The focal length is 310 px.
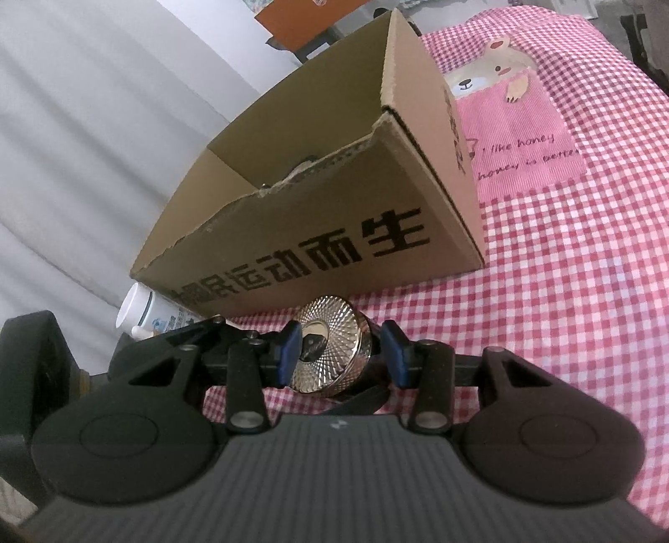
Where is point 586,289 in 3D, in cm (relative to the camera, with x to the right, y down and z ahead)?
(10.7, 1.2, 10.5)

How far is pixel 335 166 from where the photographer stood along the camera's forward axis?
120mm

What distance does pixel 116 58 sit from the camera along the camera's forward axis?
3.177 ft

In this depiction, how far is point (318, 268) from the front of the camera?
0.189 meters

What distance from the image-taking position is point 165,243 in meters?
0.347

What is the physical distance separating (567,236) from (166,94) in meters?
1.650

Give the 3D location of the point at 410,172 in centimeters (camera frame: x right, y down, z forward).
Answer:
(2.7, -3.6, 11.7)

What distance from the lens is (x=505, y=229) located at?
6.23 inches

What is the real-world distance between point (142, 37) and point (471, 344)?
1.875m

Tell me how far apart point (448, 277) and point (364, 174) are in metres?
0.081

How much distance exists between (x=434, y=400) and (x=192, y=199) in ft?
1.335

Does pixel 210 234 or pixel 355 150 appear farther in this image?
pixel 210 234

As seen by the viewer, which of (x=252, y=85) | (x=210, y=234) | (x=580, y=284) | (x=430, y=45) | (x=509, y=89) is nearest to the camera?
(x=580, y=284)

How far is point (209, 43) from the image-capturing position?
1308 millimetres

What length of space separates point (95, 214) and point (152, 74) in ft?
2.501

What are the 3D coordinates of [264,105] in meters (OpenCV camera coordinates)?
(-0.093, -0.191, 0.332)

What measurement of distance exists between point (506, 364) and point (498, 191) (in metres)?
0.136

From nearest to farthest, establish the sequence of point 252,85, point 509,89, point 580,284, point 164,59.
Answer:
point 580,284, point 509,89, point 164,59, point 252,85

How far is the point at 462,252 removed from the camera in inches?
5.93

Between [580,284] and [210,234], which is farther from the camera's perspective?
[210,234]

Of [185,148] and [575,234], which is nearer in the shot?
[575,234]

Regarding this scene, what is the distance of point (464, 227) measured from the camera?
0.140 m

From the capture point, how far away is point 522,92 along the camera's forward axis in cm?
21.4
